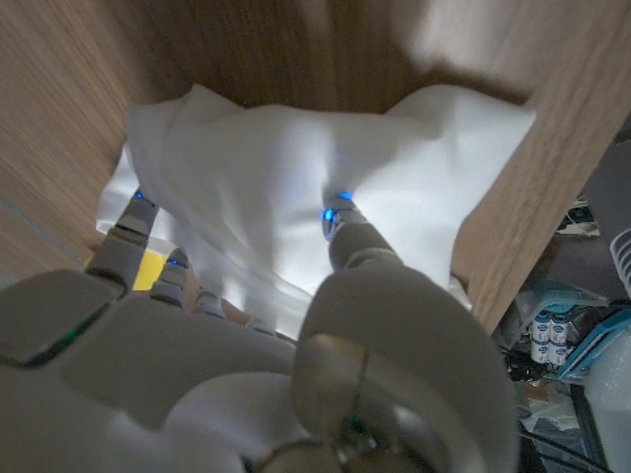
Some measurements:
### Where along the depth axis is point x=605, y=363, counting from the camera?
Roughly 1.33 meters from the viewpoint.

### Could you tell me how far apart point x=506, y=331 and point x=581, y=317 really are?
That's roughly 0.28 meters.

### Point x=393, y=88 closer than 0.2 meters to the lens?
yes

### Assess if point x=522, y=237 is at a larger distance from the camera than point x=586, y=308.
no

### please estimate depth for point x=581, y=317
Approximately 1.21 meters.

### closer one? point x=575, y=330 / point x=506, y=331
Point x=575, y=330 sits closer.

